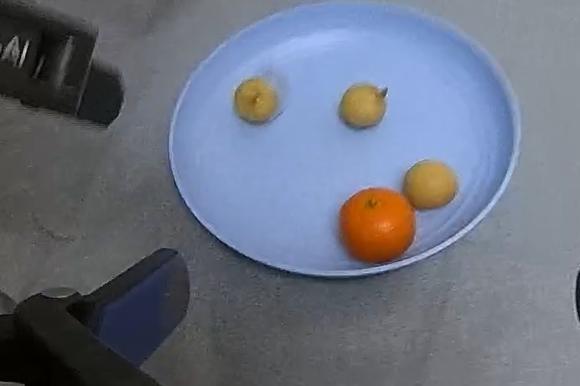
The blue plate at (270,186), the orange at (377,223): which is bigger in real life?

the blue plate

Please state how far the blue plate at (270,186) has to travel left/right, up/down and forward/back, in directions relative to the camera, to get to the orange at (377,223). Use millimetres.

61 mm to the right, 13 mm down, 46 mm back

